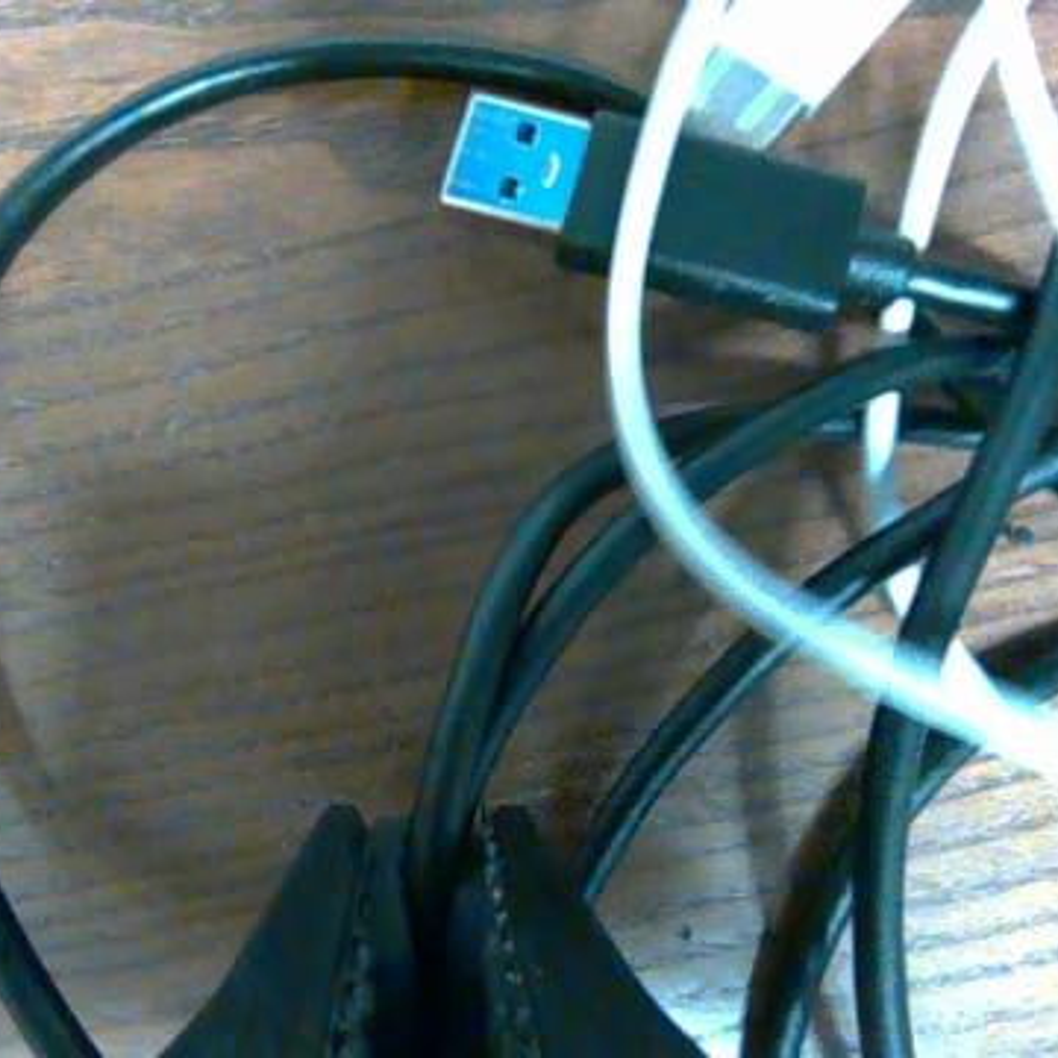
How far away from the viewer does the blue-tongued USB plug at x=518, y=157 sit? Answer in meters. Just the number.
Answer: 0.11
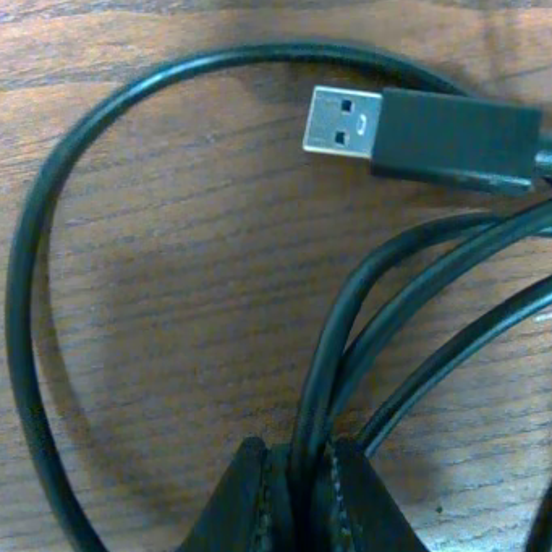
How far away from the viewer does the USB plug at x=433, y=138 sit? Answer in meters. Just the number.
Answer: 0.10
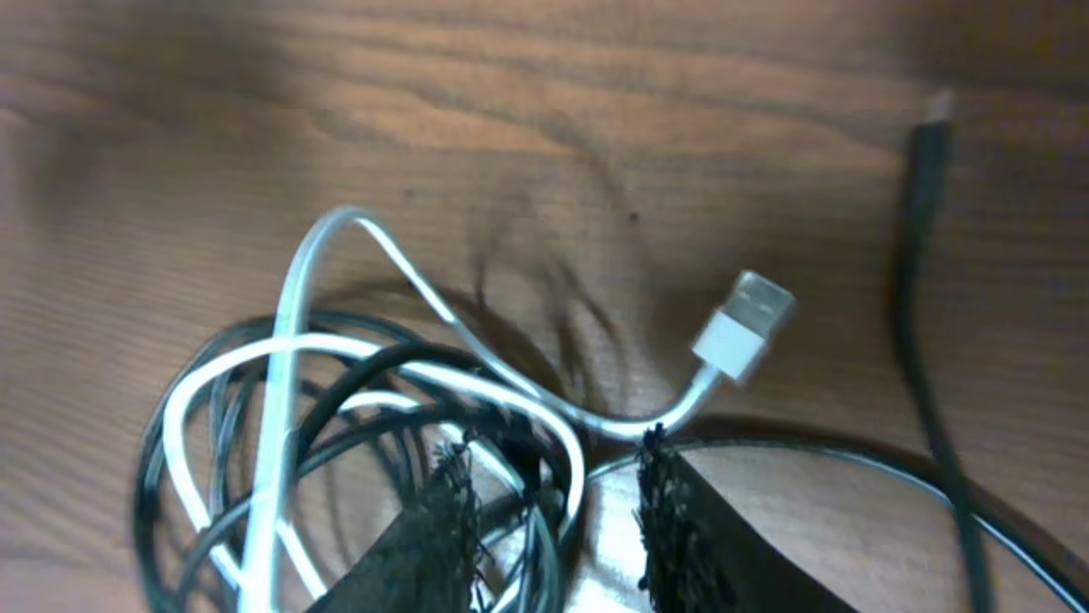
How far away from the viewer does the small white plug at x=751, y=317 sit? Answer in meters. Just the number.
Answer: 0.15
